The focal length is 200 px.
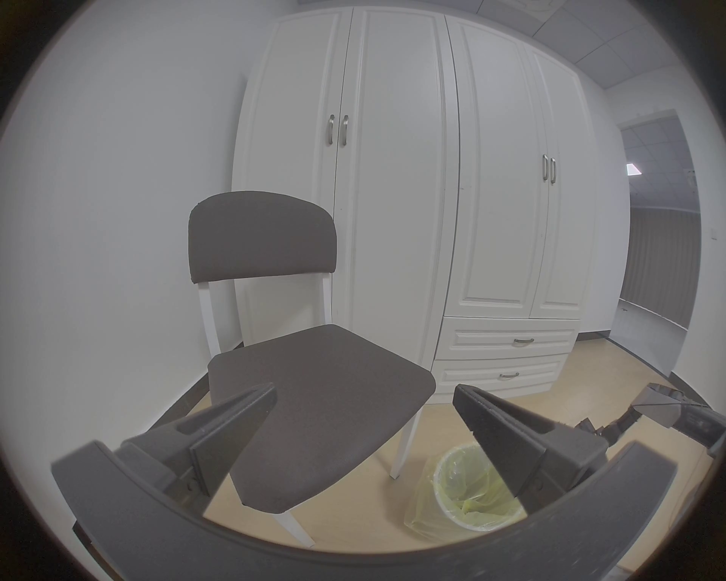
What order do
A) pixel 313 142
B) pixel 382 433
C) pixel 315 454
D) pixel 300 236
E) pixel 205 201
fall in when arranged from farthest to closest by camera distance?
pixel 313 142 > pixel 300 236 > pixel 205 201 > pixel 382 433 > pixel 315 454

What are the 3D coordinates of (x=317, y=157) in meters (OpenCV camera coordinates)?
(-0.146, -0.433, 0.553)

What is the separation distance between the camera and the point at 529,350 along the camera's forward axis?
2.251 ft

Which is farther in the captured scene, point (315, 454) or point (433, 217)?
point (433, 217)

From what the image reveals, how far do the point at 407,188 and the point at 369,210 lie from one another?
0.141 meters

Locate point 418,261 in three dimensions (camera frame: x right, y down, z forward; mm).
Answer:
(182, -97, 628)

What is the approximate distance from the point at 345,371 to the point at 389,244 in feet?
1.355

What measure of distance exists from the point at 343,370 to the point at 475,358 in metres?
0.611

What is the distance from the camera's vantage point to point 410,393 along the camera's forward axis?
31.9 cm

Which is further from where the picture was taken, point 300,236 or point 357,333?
point 357,333

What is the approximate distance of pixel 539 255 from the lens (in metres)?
0.588

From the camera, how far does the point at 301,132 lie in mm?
530

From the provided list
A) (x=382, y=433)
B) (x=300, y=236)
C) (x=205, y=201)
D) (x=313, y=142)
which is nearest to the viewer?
(x=382, y=433)

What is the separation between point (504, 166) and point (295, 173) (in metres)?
0.719

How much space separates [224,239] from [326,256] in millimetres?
272

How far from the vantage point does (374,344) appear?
1.599 feet

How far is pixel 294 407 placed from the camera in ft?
0.898

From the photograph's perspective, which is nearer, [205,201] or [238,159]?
[205,201]

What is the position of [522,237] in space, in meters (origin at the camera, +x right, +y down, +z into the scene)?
(0.583, -0.197, 0.577)

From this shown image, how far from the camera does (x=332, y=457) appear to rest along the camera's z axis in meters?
0.199

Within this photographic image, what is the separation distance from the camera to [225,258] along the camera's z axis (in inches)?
14.50

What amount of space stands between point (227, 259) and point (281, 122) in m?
0.537

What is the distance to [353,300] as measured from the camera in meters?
0.677
